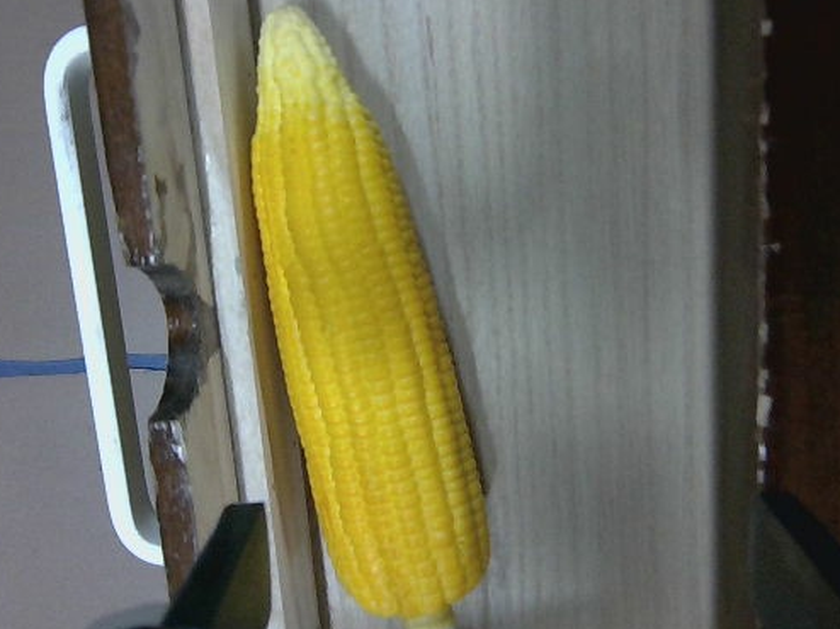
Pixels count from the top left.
What two moves in the plane at right angles to the fingers would put the TCP in line with the corn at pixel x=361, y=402? Answer: 1.2 inches to the left, then 0.7 inches up.
How much approach distance remains between the fingertips and the corn? Answer: Approx. 0.6 inches.
